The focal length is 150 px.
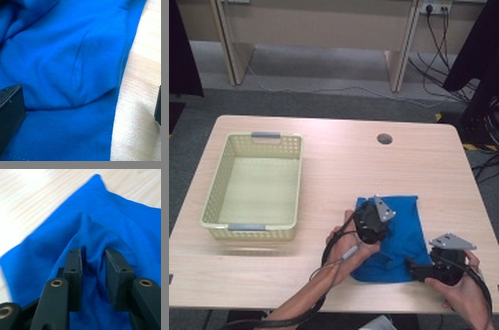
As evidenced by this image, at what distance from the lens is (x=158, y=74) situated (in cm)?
12.1

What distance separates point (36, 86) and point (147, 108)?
0.079 metres

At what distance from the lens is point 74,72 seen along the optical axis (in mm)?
96

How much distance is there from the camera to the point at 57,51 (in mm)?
103

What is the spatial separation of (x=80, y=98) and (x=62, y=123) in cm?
1.8

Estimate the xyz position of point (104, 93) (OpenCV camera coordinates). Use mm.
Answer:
(15, 8, 91)

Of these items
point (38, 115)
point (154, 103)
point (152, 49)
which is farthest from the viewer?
point (152, 49)

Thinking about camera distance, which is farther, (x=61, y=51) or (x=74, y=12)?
(x=74, y=12)

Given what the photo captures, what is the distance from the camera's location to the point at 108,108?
3.55 inches

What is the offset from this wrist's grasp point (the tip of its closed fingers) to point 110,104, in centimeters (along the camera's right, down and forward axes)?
(1.3, 0.8, -2.3)

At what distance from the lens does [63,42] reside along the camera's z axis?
0.109 metres

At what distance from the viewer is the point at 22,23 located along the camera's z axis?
0.118 meters

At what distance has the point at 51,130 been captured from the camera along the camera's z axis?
81 millimetres

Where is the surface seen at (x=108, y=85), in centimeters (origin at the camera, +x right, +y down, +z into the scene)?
(1.8, 0.3, 9.2)

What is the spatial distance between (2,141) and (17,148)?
0.017 m

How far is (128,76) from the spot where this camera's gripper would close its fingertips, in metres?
0.035

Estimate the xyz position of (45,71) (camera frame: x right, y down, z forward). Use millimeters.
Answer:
(-23, -6, 95)

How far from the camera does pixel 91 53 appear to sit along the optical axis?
103 millimetres

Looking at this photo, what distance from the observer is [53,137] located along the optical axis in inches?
3.12

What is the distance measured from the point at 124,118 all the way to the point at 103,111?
2.4 centimetres

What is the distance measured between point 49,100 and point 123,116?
52 mm

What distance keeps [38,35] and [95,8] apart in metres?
0.065

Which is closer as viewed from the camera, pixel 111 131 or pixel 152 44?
pixel 111 131

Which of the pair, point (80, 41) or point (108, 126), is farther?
point (80, 41)

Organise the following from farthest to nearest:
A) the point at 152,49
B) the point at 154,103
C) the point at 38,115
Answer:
the point at 152,49 > the point at 154,103 > the point at 38,115

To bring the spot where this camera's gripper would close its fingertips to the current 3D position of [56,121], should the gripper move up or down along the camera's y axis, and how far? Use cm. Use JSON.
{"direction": "down", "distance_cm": 1.7}

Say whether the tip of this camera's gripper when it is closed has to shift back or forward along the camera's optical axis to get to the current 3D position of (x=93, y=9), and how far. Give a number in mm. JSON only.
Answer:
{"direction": "forward", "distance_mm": 27}
